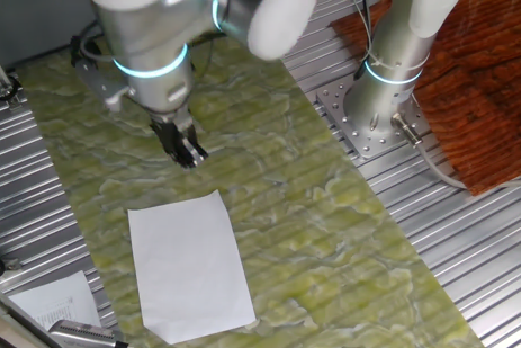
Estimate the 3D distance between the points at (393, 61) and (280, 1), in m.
0.50
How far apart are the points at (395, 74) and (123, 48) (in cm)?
61.5
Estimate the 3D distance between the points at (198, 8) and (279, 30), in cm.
10.3
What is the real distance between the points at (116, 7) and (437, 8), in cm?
57.9
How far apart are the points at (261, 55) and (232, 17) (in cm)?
5.6
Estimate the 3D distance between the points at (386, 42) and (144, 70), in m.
0.53
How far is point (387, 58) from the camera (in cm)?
103.0
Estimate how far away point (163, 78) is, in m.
0.69
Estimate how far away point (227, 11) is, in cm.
61.5
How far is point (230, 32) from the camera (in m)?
0.64
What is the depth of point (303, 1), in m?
0.61
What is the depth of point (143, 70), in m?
0.68
